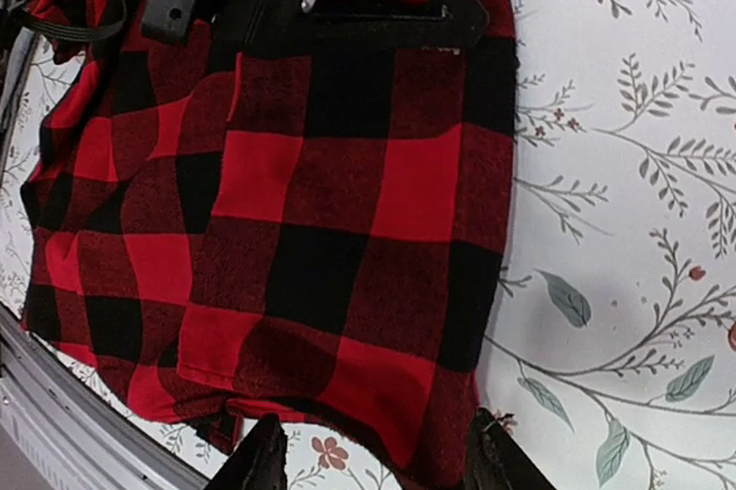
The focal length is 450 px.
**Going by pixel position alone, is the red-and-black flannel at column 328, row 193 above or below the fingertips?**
Above.

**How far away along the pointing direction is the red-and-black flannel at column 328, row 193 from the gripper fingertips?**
10.0 centimeters.

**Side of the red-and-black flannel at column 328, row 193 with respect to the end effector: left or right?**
Left.

